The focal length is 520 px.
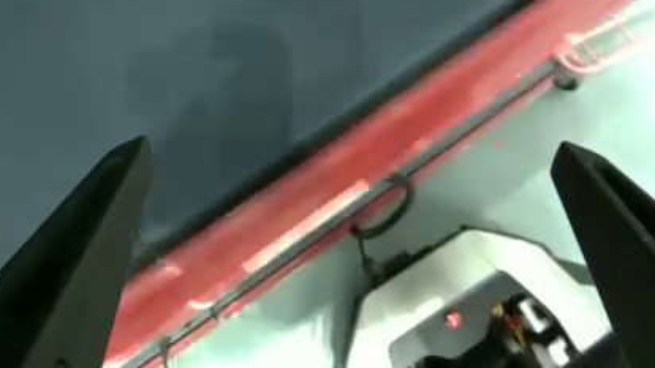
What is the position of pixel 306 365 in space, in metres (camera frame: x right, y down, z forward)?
(-0.044, 0.383, 1.094)

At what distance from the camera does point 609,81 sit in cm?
121.9

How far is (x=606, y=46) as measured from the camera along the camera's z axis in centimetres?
117.0

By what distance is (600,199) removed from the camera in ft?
0.36

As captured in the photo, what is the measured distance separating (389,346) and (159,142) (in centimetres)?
80.0

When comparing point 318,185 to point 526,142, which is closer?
point 318,185

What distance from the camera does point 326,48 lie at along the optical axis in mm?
224

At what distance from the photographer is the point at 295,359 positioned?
1091mm

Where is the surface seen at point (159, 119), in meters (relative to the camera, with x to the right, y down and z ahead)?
(-0.070, -0.027, 0.216)

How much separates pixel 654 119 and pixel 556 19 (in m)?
1.19

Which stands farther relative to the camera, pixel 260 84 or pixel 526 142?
pixel 526 142

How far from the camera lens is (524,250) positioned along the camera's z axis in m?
0.95

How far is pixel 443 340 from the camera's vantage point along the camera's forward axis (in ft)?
3.02

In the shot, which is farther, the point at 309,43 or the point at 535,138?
the point at 535,138

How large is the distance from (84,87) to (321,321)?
952 millimetres

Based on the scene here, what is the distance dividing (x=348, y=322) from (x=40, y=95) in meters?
0.97

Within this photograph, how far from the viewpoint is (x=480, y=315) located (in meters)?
0.94

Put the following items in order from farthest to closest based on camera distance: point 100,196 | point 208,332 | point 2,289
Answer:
point 208,332 → point 100,196 → point 2,289

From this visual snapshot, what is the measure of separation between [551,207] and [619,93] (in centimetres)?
31.9

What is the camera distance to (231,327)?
1068 millimetres

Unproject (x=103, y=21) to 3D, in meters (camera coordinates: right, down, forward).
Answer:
(-0.096, -0.070, 0.221)

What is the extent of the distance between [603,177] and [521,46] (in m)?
0.14

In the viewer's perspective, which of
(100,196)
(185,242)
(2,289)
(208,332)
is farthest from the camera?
(208,332)
